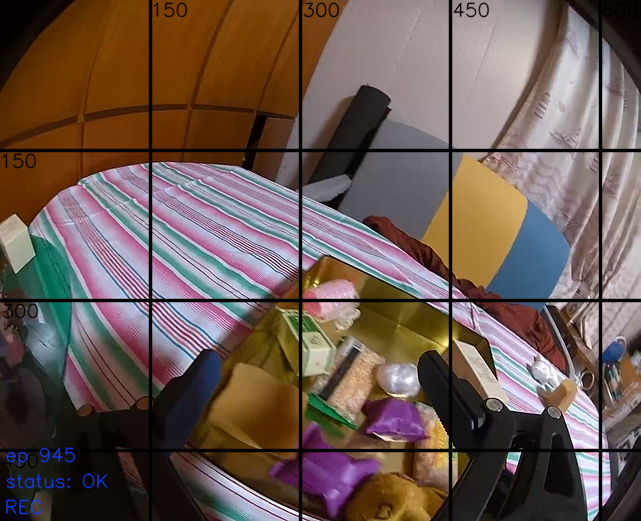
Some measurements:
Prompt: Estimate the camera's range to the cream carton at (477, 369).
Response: 21.5 centimeters.

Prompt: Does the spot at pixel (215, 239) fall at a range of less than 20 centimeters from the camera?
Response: No.

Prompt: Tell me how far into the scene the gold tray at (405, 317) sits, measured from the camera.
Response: 33.1 centimeters.

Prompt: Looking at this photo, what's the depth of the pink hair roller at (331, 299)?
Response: 29.1 centimeters.

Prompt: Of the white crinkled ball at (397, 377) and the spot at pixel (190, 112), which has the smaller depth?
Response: The white crinkled ball at (397, 377).

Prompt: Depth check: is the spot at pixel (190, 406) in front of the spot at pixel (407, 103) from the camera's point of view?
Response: Yes.

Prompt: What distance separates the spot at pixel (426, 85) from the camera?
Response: 86.6 centimeters.

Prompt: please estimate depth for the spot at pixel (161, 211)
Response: 36.1 centimeters.

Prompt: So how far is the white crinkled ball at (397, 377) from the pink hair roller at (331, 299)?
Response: 12.1 centimeters.

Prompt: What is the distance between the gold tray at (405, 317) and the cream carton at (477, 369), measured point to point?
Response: 13.4 centimeters.

